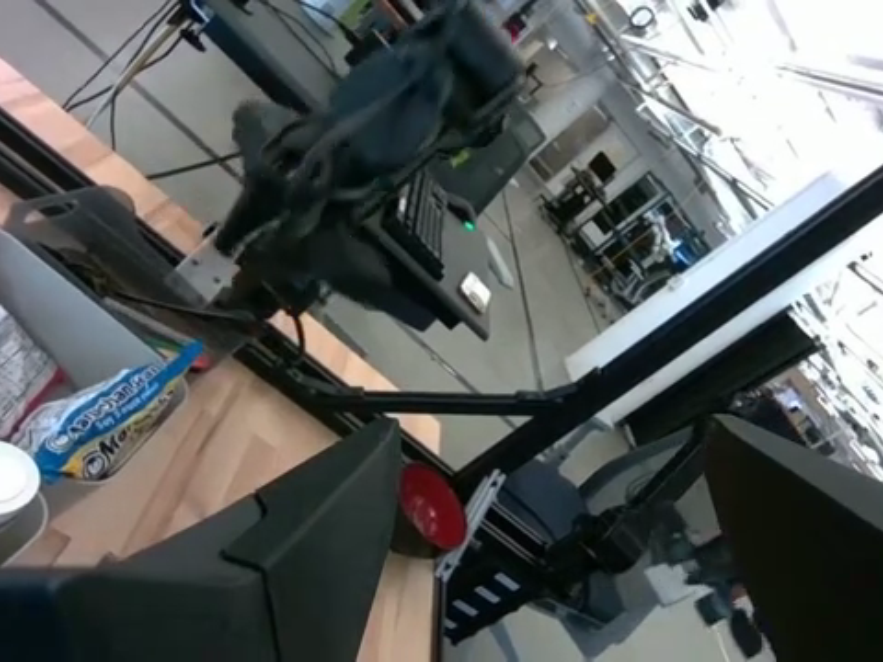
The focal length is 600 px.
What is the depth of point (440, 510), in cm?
72.1
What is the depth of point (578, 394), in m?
0.731
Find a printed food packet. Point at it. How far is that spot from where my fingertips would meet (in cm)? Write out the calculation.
Where the fingertips would meet: pixel (557, 441), depth ≈ 11.0 cm
Printed food packet: pixel (81, 434), depth ≈ 36.9 cm
Ahead = object depth - fingertip depth = 36.9 - 11.0 = 25.9 cm
Right of the fingertips ≈ -27.3 cm
Down from the fingertips ≈ 4.2 cm
Straight-line distance = √(ahead² + right² + down²) = √(25.9² + (-27.3)² + 4.2²) = 37.9 cm
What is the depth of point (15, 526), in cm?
32.8
